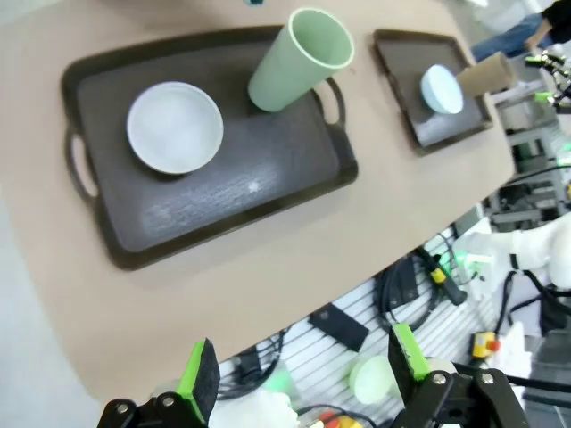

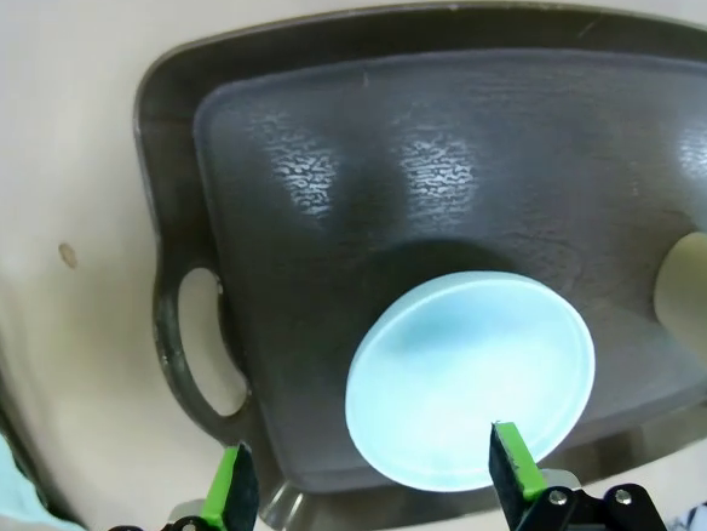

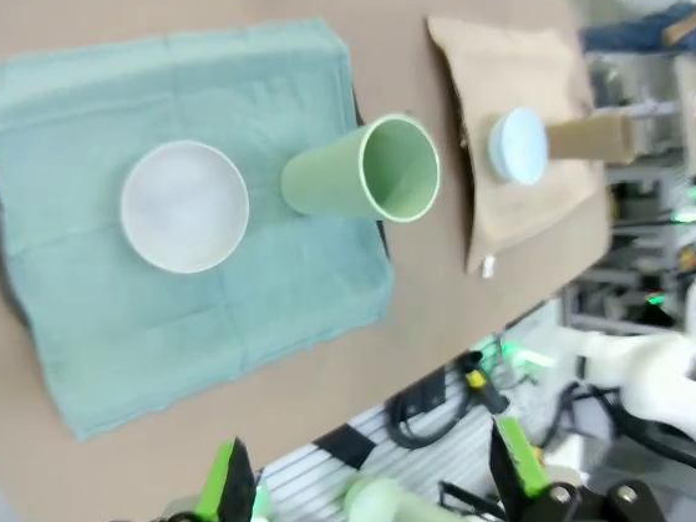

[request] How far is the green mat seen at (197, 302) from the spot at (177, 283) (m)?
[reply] 0.028 m
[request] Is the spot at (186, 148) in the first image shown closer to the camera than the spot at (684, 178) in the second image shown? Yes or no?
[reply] no
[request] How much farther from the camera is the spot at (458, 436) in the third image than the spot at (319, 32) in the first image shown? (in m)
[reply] 0.638 m
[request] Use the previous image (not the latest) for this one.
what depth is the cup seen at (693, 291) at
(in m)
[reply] 0.195 m
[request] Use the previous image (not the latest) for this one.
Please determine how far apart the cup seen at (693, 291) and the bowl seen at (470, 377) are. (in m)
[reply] 0.144 m
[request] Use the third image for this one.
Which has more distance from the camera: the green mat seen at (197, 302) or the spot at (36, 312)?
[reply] the green mat seen at (197, 302)
